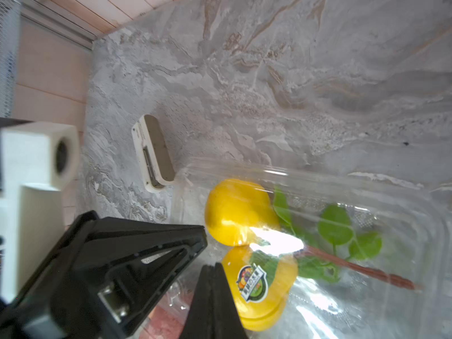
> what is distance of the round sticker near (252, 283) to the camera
12.9 centimeters
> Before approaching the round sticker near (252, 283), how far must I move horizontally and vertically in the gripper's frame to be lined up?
2.6 centimeters right, 3.6 centimeters down
